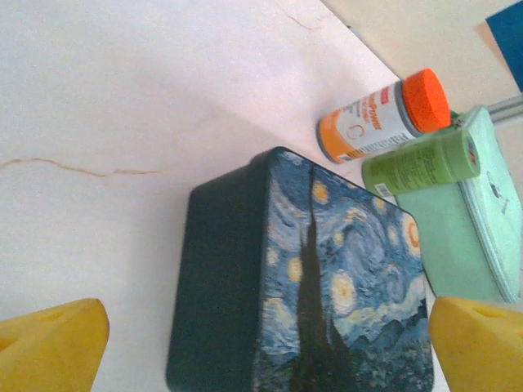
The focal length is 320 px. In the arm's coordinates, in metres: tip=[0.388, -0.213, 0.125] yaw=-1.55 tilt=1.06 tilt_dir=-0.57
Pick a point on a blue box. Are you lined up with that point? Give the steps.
Blue box: at (327, 277)
Spot straight below the gripper: (123, 311)
Gap right in the image ≈ 0.054 m
Gap up in the image ≈ 0.015 m
Image right, in the arm's axes = (cos(yaw), sin(yaw)) = (cos(-1.55), sin(-1.55)) = (0.021, -1.000)
Image up, in the arm's axes = (-sin(yaw), cos(yaw)) = (1.000, 0.021)
Move = gap right × image right + gap up × image up = 0.054 × (0.021, -1.000) + 0.015 × (1.000, 0.021) = (0.016, -0.054) m
Goal = tip + move = (0.388, -0.213) + (0.016, -0.054) = (0.404, -0.267) m
Distance to move = √(0.016² + (-0.054)²) = 0.056 m
Lined up (within 0.02 m)? 0.056 ≥ 0.02, so no
